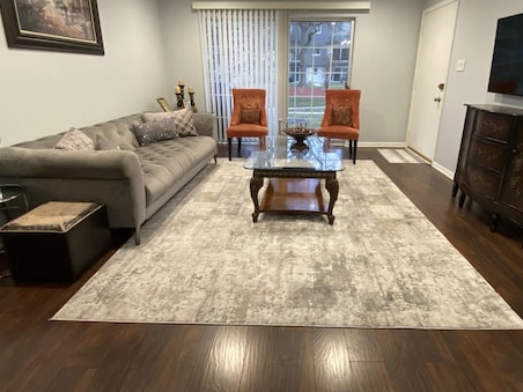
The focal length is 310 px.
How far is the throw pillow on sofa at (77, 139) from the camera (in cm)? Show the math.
Endpoints: (54, 146), (95, 146)
Real span ≈ 31.2 cm
Span in the image = 95 - 54 = 41 px
Distance from the camera = focal length · real span / span in the image = 310 · 31.2 / 41 = 235.9 cm
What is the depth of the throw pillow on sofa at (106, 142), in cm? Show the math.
Endpoints: (95, 146), (120, 146)
Real span ≈ 20.9 cm
Span in the image = 120 - 95 = 25 px
Distance from the camera = focal length · real span / span in the image = 310 · 20.9 / 25 = 259.2 cm
